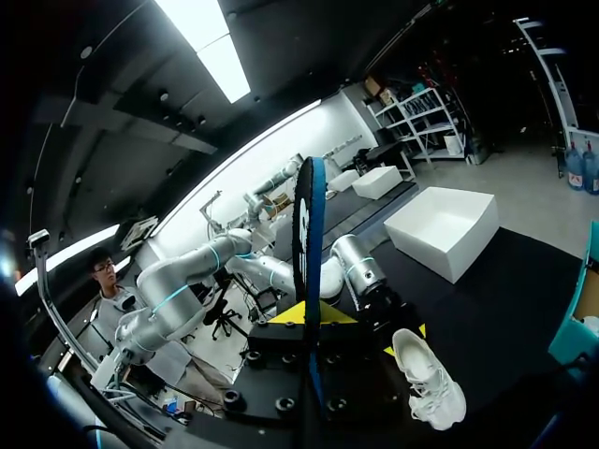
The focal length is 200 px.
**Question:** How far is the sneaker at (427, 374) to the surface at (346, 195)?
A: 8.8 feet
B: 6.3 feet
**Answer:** B: 6.3 feet

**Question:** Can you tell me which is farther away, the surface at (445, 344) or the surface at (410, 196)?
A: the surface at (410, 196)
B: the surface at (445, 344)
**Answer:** A: the surface at (410, 196)

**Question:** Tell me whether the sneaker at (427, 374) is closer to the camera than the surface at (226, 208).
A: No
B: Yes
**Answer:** B: Yes

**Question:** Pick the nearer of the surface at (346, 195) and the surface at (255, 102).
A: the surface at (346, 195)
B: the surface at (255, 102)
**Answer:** A: the surface at (346, 195)

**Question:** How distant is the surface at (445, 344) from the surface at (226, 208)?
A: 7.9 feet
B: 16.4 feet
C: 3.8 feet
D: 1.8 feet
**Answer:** B: 16.4 feet

